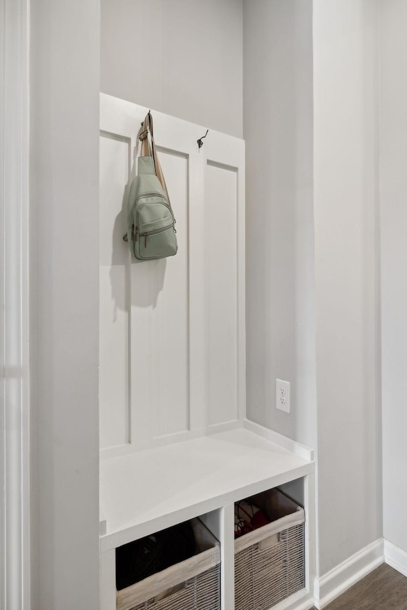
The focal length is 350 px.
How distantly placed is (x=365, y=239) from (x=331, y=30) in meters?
0.83

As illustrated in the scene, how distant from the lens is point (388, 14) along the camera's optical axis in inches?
58.3

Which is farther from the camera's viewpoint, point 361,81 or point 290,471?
point 361,81

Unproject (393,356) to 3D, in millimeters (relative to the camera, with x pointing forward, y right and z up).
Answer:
(1492, 819, -221)

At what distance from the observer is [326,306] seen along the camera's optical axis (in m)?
1.33

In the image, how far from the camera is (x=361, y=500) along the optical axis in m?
1.44

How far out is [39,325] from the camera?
0.81 m

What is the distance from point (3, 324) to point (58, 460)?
13.7 inches

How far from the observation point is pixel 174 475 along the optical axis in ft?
3.92

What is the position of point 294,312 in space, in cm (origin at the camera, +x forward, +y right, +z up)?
(139, 37, -3)

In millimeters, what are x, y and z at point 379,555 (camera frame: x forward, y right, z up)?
(1478, 753, -1071)

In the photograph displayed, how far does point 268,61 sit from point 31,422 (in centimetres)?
168

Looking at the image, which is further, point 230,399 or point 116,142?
point 230,399

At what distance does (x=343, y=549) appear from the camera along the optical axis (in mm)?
1366

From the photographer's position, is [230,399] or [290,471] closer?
[290,471]

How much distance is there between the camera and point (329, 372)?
4.40 ft

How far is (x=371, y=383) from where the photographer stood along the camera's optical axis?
1501mm

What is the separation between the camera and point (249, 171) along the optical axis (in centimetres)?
164

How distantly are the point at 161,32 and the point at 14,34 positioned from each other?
0.93 m

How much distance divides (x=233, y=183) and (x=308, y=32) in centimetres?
62

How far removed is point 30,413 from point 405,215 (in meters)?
1.53
